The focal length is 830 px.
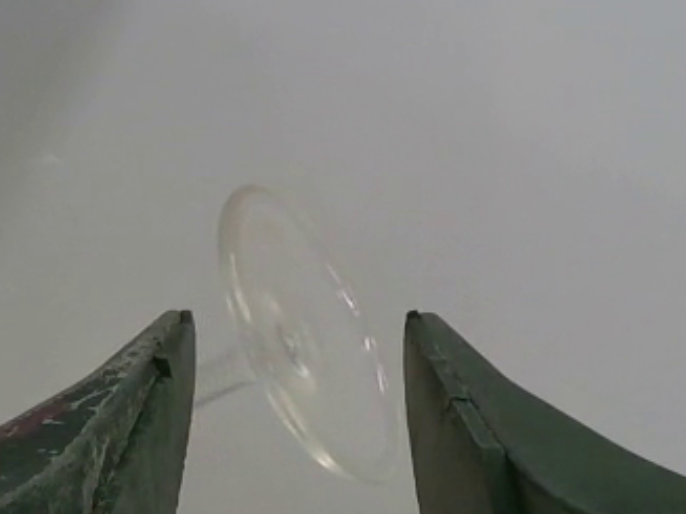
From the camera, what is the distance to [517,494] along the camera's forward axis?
0.250ft

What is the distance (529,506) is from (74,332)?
54.1 centimetres

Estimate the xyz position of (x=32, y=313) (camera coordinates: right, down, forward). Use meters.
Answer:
(-0.224, 0.040, 0.588)

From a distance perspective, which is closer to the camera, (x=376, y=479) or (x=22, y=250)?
(x=376, y=479)

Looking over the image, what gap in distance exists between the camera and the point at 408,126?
0.502m

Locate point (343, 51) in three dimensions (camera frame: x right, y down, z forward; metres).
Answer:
(0.000, -0.133, 0.526)

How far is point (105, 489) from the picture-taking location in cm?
8.4

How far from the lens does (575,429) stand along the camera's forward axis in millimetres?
96

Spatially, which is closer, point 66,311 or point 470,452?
point 470,452

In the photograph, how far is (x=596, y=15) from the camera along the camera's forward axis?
468 mm

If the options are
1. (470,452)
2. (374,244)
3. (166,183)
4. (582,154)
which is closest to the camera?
(470,452)

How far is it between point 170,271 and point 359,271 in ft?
0.443

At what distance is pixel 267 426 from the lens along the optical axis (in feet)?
1.663

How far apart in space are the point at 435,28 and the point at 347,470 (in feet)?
0.888

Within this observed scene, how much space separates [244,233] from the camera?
0.520m

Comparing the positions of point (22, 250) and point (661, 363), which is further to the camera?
point (22, 250)

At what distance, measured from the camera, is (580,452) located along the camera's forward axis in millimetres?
87

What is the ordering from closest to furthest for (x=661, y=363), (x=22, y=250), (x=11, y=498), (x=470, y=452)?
(x=11, y=498) < (x=470, y=452) < (x=661, y=363) < (x=22, y=250)

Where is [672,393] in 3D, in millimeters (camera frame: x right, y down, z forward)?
(168, 69, 426)

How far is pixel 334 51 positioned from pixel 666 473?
1.552 ft

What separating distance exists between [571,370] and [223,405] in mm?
213

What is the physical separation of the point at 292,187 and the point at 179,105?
0.365 ft

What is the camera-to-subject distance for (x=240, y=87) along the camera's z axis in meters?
0.552
